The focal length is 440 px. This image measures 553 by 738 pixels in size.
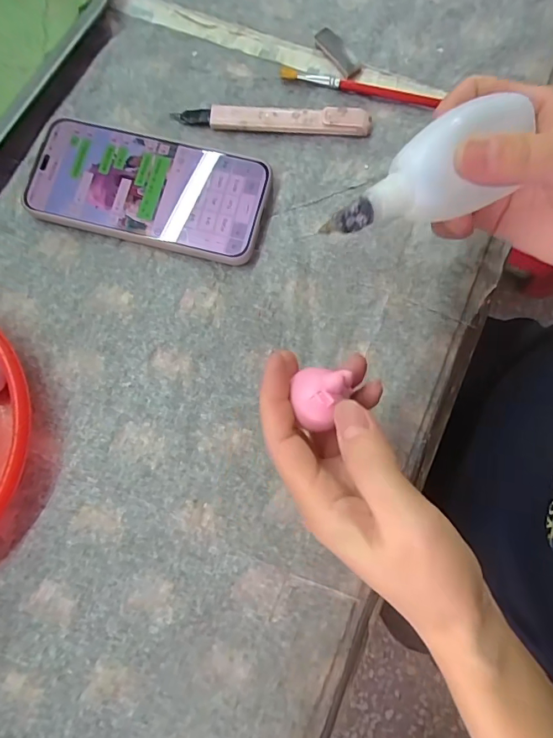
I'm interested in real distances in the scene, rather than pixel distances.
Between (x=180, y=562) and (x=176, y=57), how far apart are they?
359mm

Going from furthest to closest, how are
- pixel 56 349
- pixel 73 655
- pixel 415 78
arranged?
pixel 415 78 > pixel 56 349 > pixel 73 655

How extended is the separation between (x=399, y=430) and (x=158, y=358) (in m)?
0.160

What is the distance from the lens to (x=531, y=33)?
329 millimetres

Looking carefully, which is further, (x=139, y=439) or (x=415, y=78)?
(x=415, y=78)

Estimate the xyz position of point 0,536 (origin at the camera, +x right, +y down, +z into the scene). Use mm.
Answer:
(-166, 101, 264)

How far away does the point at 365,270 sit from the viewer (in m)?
0.293

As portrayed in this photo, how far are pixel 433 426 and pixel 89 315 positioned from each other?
9.33 inches

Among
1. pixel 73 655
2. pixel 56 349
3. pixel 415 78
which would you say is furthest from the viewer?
pixel 415 78

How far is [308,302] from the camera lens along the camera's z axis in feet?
0.951

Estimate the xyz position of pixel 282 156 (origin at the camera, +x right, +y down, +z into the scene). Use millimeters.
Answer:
(4, -151, 313)

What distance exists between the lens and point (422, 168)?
7.22 inches

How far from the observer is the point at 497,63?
1.063 ft

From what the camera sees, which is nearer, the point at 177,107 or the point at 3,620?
the point at 3,620

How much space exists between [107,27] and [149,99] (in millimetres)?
77

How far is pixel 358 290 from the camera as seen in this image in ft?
0.951

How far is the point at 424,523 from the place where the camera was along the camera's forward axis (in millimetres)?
158

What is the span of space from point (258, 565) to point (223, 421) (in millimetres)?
87

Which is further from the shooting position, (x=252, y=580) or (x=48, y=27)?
(x=48, y=27)

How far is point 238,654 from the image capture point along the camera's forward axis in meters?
0.249

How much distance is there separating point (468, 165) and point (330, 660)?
0.261m

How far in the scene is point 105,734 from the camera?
242 millimetres

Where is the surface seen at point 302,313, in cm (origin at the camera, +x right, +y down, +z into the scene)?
(1.7, -3.6, 28.8)
